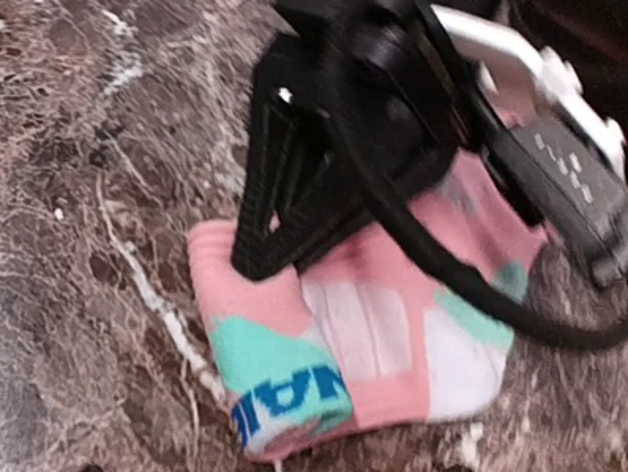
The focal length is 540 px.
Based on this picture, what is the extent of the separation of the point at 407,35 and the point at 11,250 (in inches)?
6.31

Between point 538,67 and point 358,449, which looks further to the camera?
point 358,449

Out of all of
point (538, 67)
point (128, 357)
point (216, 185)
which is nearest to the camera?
point (538, 67)

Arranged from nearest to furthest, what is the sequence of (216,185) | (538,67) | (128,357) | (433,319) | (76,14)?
(538,67) < (128,357) < (433,319) < (216,185) < (76,14)

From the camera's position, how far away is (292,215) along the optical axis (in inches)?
7.02

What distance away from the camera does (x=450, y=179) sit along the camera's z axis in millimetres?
246

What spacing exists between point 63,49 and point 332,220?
182 mm

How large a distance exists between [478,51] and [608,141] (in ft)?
0.163

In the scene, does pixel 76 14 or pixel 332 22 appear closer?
pixel 332 22

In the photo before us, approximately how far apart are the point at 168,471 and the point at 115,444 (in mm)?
19

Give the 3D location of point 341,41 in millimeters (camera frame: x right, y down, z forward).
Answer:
(8, -55, 147)

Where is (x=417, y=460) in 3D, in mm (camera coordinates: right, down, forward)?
(38, 81, 183)

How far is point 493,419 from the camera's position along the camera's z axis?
0.200 metres

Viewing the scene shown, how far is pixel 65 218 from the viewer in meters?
0.198

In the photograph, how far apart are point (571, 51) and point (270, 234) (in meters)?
0.147

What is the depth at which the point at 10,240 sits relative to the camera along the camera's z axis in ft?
0.611

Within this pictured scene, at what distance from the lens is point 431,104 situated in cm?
16.5

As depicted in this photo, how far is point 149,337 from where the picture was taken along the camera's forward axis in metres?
0.182

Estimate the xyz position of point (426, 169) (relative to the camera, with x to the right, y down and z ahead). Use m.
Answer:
(0.040, -0.023, 0.188)

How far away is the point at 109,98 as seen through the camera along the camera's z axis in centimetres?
24.1

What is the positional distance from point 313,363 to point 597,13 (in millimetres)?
165

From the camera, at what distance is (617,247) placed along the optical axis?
0.123 meters
